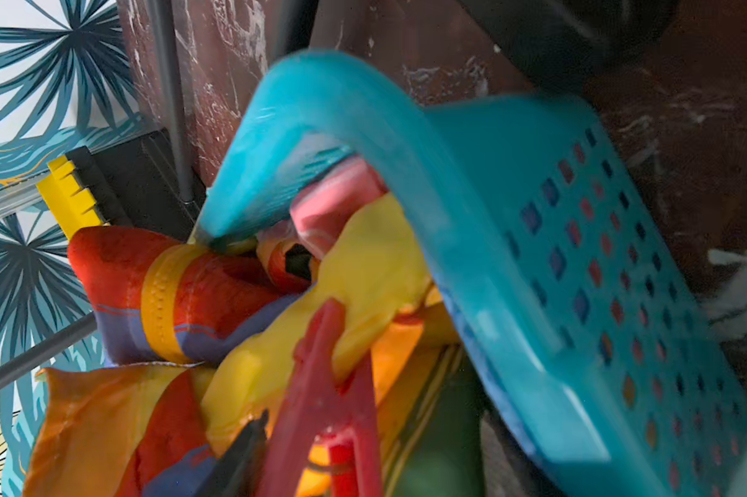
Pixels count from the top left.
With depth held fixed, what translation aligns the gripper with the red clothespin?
Left: 1.1 cm; up: 0.8 cm.
